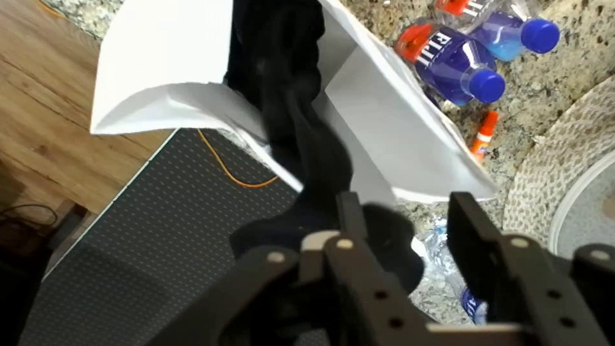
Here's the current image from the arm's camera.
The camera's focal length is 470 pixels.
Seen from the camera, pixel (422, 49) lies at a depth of 21 in.
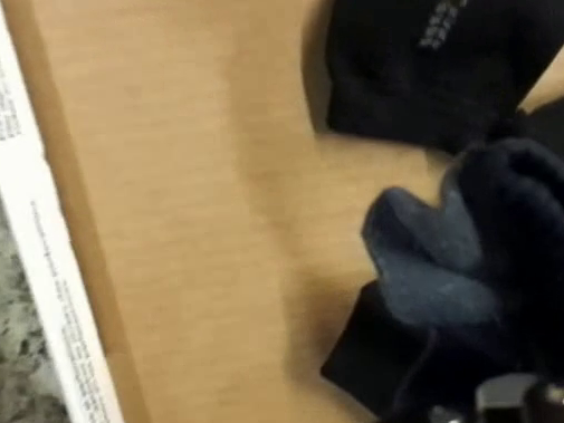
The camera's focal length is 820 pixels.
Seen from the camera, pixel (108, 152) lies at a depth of 13 in.
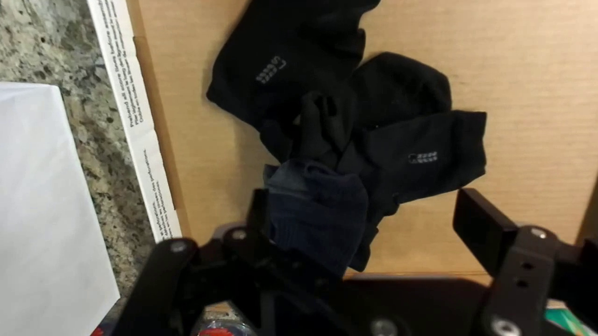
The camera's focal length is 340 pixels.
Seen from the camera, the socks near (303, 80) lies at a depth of 10 in.
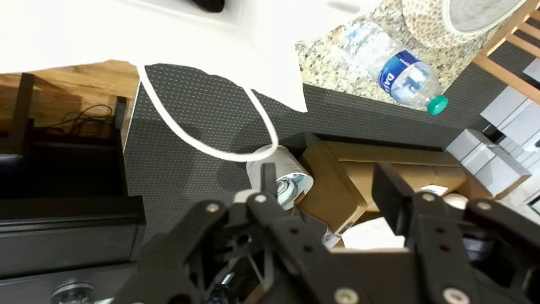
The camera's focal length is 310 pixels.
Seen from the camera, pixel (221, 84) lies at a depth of 65 in.
